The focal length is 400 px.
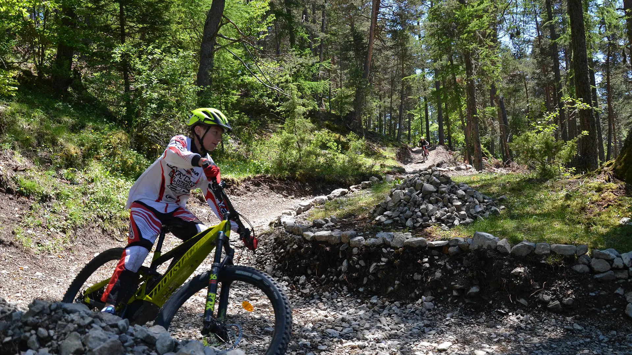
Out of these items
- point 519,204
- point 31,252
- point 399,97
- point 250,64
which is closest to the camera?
point 31,252

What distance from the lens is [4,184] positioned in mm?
7020

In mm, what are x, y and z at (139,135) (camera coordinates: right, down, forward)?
(-5094, -1203, 11438)

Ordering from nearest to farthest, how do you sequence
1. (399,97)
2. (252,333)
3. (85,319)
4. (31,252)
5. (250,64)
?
(85,319), (252,333), (31,252), (250,64), (399,97)

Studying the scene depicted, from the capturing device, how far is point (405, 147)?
31.5 m

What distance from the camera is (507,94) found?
92.3 ft

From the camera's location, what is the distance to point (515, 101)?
35.3 metres

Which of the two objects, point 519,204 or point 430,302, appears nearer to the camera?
point 430,302

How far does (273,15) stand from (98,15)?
9.12 metres

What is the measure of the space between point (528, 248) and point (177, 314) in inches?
174

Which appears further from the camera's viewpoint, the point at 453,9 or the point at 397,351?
the point at 453,9

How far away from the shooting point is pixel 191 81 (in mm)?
12734

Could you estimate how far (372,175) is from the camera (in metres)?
15.9

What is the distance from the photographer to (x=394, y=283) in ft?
18.5

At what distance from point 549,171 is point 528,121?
2126cm

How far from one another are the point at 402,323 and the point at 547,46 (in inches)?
1110

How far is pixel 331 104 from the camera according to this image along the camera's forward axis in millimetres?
35531

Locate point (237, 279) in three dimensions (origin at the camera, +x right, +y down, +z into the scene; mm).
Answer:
(-623, 814, 3143)

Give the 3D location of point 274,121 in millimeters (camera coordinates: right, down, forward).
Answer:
(-2433, -3286, 23312)

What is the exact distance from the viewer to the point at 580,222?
6160mm

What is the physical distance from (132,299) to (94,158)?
23.2ft

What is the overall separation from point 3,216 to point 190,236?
475 centimetres

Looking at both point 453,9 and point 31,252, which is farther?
point 453,9
